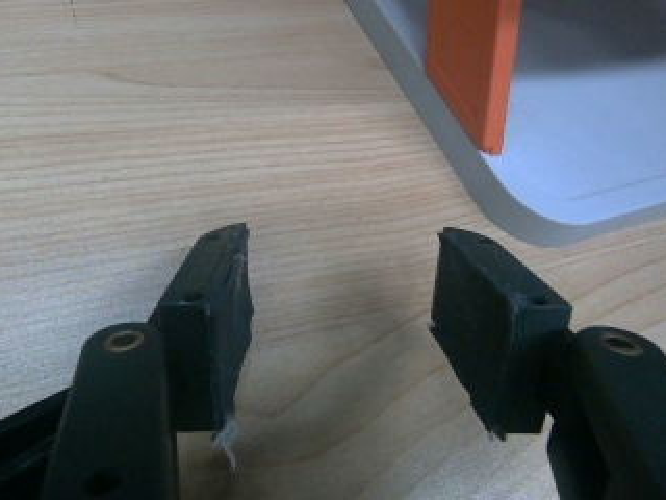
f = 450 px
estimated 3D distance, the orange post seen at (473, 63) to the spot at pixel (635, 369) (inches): 3.9
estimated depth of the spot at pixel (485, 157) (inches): 5.5
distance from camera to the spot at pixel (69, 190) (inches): 4.4
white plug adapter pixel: Not in the image.
